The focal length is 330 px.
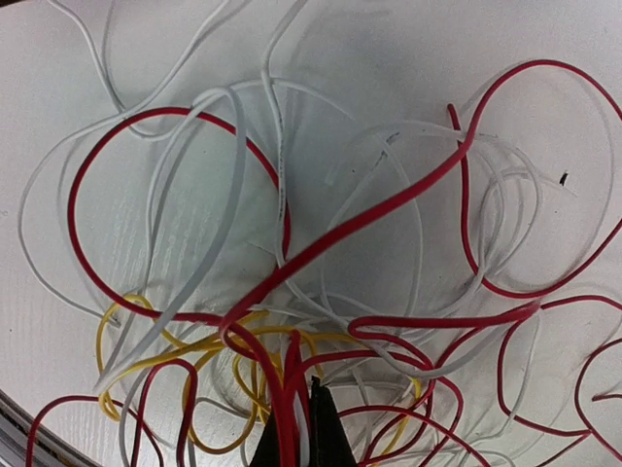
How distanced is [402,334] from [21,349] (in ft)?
0.558

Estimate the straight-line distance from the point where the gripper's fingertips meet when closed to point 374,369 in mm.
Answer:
27

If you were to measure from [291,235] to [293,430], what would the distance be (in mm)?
55

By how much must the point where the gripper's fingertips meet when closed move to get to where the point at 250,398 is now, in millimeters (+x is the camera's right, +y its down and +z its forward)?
(-18, 4, 11)

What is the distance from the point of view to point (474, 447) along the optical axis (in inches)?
4.33

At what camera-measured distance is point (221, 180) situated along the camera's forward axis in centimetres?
9.8

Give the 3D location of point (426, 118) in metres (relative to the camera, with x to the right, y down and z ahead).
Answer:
(0.037, -0.035, 0.093)

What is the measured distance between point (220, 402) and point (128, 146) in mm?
95

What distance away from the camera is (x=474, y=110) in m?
0.091

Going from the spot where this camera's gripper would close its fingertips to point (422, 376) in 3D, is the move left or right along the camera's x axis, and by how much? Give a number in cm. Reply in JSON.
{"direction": "right", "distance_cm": 3.9}

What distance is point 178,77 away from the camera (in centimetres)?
9.4

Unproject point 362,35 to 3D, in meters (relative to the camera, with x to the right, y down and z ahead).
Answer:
(0.018, -0.061, 0.090)

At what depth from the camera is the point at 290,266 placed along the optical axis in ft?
0.314

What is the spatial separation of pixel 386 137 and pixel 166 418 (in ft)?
0.434

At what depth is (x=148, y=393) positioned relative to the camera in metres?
0.111

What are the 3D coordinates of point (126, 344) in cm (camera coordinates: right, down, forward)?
(-6.7, 4.2, 10.9)

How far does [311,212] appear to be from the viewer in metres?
0.099

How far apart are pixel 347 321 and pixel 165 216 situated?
0.066m

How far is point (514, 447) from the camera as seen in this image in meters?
0.110

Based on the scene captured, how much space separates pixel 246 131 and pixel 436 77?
0.061 meters

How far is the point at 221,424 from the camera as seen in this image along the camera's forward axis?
0.111m

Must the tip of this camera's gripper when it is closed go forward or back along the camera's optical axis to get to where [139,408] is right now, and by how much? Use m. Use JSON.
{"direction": "forward", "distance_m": 0.020}
